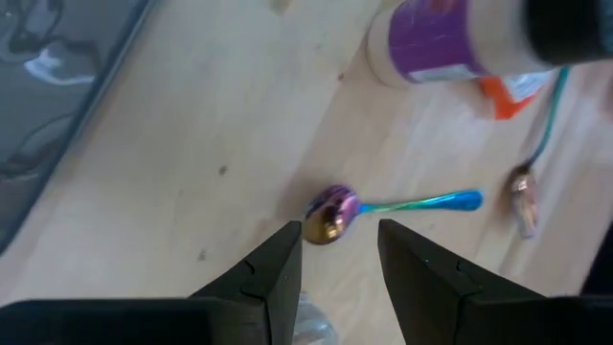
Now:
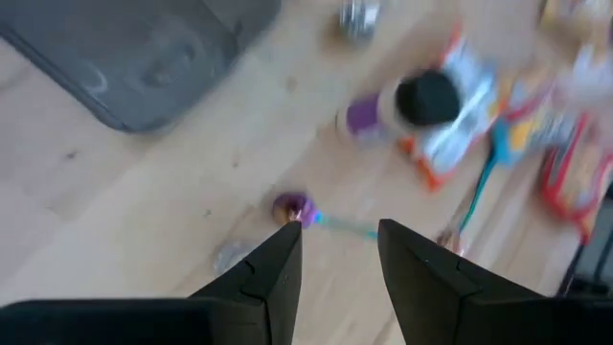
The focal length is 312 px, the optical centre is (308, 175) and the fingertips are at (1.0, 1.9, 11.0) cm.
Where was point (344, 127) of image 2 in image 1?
[387, 58]
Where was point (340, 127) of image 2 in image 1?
[376, 59]
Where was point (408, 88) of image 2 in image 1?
out of view
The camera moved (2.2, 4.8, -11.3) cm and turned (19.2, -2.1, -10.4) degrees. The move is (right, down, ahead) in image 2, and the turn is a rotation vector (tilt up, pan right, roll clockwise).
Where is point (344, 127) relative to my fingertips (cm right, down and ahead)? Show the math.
Match in image 1: (387, 58)
Lens distortion: small
Corrected for the turn = (387, 58) rotated by (-19.2, 2.1, 10.4) degrees = (404, 183)
Disparity in x = 404 - 344 = 60 px
Pixels from centre = 404 - 308 = 96 px
Depth = (focal length * move right - pixels from centre * move ahead) / disparity = (312 * 2.2 - 96 * (-11.3)) / 60 = (686.4 - (-1084.8)) / 60 = 1771.2 / 60 = 29.5 cm
Right of the camera = (x - centre x) * depth / focal length = (344 - 308) * 29.5 / 312 = 3.4 cm
Down from the camera = (y - centre y) * depth / focal length = (127 - 175) * 29.5 / 312 = -4.5 cm
From the fingertips = (right, down, depth) - fingertips = (3.4, -4.5, 29.5) - (1.0, 1.9, 11.0) = (2.4, -6.4, 18.5) cm
Would closing now pinch that exact spot? no
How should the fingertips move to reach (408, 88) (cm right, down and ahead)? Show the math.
Match in image 1: out of view, so can't triangulate
Depth by eye ~ 21.2 cm
Right of the camera = (x - centre x) * depth / focal length = (408 - 308) * 21.2 / 312 = 6.8 cm
Down from the camera = (y - centre y) * depth / focal length = (88 - 175) * 21.2 / 312 = -5.9 cm
From the fingertips = (right, down, depth) - fingertips = (6.8, -5.9, 21.2) - (1.0, 1.9, 11.0) = (5.8, -7.8, 10.2) cm
Would closing now pinch that exact spot? no
